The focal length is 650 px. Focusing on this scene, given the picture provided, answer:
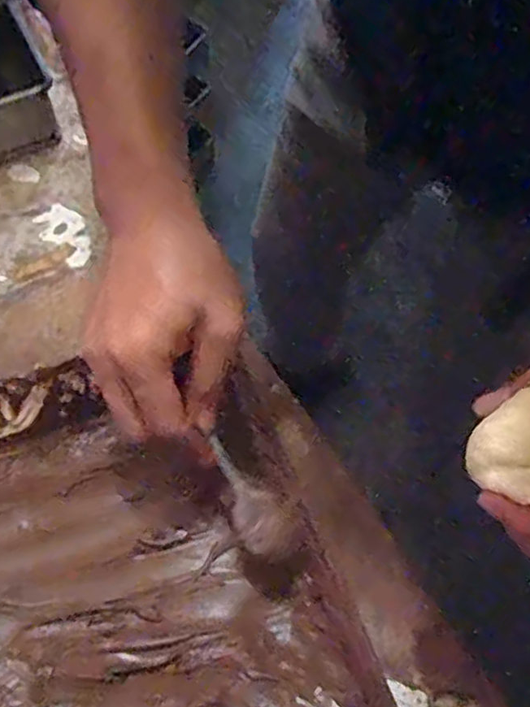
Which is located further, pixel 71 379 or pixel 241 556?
pixel 71 379

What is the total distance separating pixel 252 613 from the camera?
374 mm

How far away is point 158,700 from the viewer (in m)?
0.35

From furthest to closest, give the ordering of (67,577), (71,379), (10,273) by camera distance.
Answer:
(10,273)
(71,379)
(67,577)

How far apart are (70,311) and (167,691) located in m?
0.30

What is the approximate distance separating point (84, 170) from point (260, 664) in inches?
17.84

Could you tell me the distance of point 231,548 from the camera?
396 mm

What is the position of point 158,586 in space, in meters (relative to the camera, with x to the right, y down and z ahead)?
(-0.067, 0.147, 0.387)

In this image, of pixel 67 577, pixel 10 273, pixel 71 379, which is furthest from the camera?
pixel 10 273

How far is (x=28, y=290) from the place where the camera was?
0.55 metres

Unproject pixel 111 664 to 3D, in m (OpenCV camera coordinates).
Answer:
(-0.092, 0.186, 0.359)

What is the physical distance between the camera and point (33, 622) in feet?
1.22

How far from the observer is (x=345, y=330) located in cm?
43.9

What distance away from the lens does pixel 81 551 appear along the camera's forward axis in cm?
40.1

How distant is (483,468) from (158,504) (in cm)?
23.0

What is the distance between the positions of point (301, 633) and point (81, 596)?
0.14 metres

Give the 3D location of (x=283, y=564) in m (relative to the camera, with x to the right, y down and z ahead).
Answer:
(0.011, 0.133, 0.389)

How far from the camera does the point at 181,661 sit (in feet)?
1.18

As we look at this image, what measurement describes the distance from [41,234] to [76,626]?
343mm

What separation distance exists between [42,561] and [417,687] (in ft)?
0.83

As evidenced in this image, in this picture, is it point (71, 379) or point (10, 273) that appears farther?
point (10, 273)

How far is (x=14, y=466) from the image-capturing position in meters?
0.46
